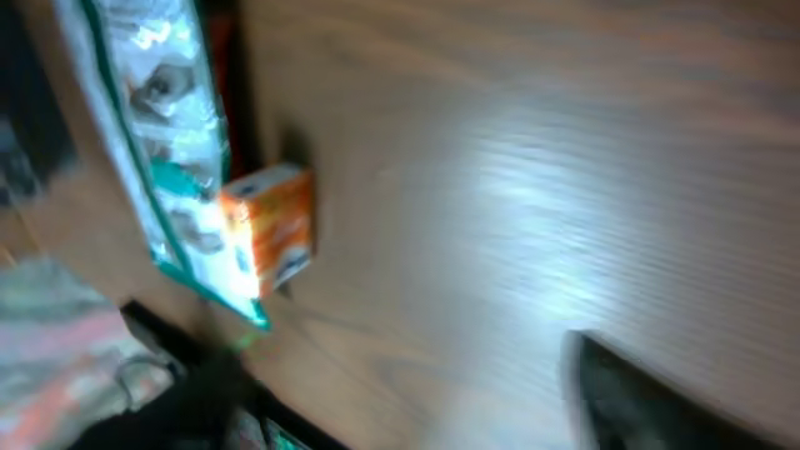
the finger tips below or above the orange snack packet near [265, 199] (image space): below
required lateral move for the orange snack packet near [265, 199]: left
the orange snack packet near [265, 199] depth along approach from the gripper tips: 14.8 centimetres
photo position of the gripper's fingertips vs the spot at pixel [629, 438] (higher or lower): higher
